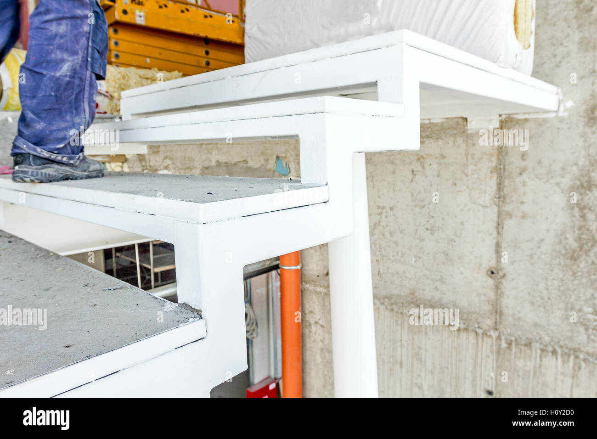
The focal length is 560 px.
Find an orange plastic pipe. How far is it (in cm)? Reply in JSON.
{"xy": [290, 325], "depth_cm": 331.6}
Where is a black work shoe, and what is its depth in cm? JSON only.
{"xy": [53, 169], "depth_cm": 165.0}
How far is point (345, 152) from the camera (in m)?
1.382
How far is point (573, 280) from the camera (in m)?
2.250
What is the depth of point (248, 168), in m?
3.409
